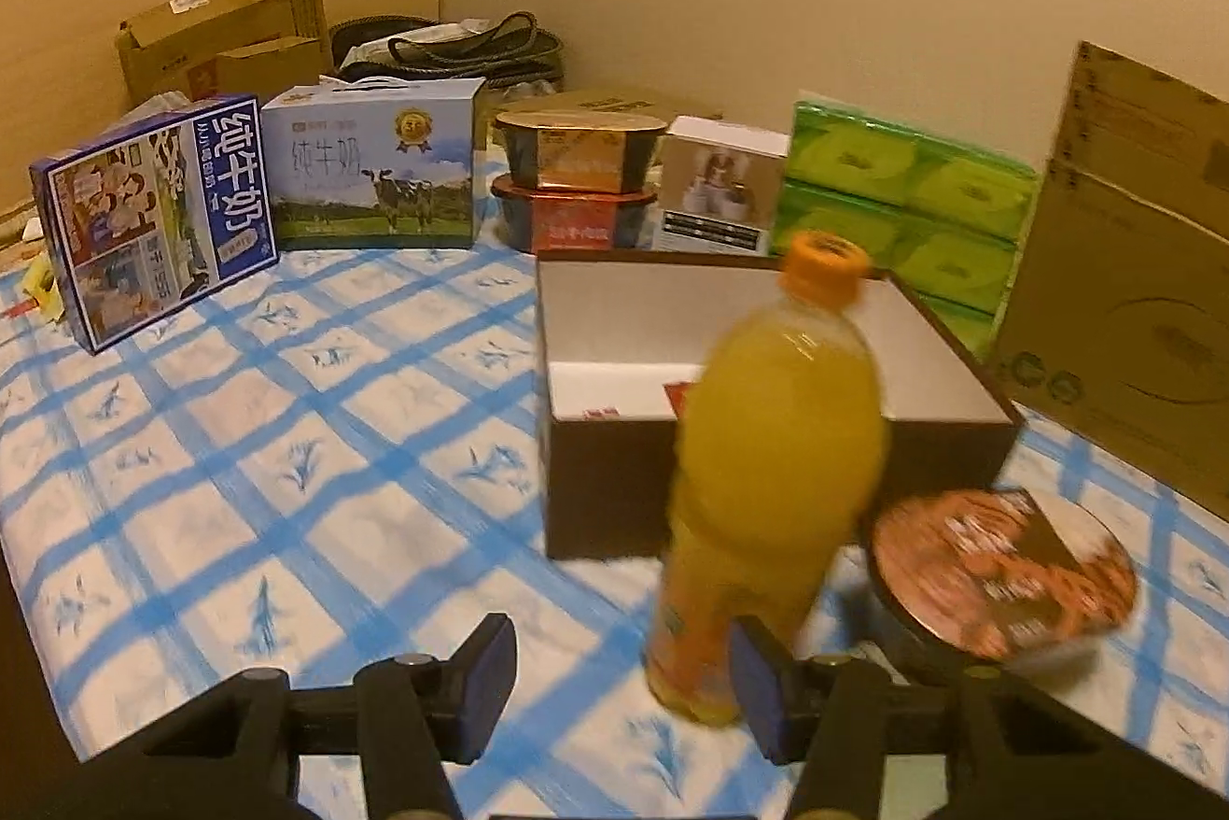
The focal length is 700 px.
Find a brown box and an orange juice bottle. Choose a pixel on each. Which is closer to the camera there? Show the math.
Brown box: at (1163, 342), depth ~ 53.4 cm
Orange juice bottle: at (779, 422), depth ~ 25.8 cm
Compare the depths: 25.8 < 53.4
Closer to the camera: orange juice bottle
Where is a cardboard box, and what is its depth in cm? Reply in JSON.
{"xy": [629, 325], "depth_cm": 62.8}
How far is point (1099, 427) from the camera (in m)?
0.625
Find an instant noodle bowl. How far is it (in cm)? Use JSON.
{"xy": [1012, 578], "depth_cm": 36.9}
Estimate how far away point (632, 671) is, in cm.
40.6
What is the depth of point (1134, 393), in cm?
58.1
